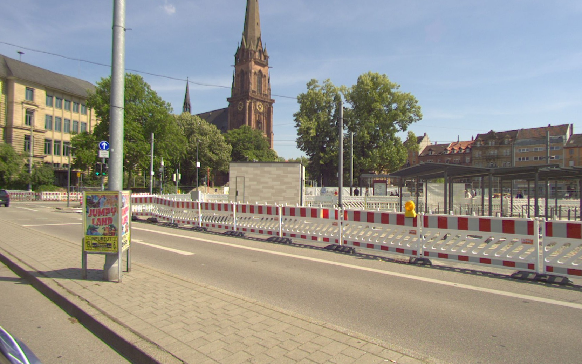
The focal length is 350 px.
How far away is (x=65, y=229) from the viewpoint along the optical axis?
13412 millimetres

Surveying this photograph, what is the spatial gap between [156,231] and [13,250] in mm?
5396

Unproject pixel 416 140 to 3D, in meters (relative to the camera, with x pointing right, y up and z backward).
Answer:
(21.05, 6.81, -57.82)

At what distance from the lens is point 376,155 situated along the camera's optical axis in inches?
2065

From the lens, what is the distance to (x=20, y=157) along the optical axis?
179 feet

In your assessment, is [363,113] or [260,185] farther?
[363,113]

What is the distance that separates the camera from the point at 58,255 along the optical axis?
7046 millimetres

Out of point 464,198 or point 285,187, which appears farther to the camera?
point 464,198

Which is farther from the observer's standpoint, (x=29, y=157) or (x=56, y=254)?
(x=29, y=157)

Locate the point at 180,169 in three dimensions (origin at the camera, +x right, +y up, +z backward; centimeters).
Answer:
(-2273, 241, -7254)

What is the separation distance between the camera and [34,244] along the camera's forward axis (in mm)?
8370

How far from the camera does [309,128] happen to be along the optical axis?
55.0 meters

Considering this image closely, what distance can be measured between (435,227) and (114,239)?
8834 millimetres

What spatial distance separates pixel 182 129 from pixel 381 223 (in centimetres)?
6320

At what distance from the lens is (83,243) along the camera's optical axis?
9421mm

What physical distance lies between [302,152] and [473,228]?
52.6 m

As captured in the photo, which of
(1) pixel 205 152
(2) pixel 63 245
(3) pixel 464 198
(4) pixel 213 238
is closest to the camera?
(2) pixel 63 245

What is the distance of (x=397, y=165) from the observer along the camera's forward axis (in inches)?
2348

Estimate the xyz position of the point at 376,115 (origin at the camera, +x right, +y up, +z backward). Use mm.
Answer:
(14327, 10744, -57800)

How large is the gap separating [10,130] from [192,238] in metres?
66.4

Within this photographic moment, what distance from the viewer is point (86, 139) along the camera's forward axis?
56.2 m

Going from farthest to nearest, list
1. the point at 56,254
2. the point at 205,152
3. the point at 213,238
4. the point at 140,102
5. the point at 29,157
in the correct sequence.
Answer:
the point at 205,152 > the point at 140,102 > the point at 29,157 > the point at 213,238 > the point at 56,254

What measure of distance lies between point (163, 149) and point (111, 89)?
194 feet
